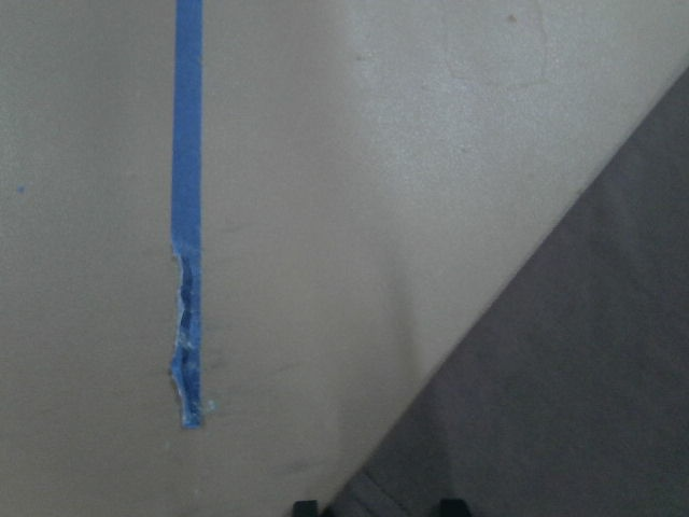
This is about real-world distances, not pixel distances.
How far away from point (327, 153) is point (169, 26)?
0.08m

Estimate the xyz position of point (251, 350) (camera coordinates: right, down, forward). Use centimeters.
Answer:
(-3.0, 2.9, 16.3)

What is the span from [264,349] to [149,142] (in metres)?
0.08

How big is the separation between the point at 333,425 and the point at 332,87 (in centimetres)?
11.7

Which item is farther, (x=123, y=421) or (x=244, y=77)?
(x=244, y=77)

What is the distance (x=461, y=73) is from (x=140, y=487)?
17.7 cm

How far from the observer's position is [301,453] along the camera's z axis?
157mm

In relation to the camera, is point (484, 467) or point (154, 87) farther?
point (154, 87)

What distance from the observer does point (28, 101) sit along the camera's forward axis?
17.7cm

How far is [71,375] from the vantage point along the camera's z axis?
0.16m

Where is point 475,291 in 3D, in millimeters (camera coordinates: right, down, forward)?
(44, 10, 169)

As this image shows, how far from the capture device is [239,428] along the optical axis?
0.16m

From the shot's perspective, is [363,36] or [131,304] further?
[363,36]

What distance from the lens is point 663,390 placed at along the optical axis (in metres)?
0.16

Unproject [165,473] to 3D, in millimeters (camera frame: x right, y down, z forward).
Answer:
(-55, 65, 154)

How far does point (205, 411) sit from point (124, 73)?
123 millimetres

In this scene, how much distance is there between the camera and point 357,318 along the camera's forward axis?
0.544 ft

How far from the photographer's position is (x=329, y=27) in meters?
0.19

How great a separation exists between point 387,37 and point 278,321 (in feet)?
0.37

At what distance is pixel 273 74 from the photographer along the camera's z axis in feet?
0.60

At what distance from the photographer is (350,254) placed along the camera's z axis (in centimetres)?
17.0
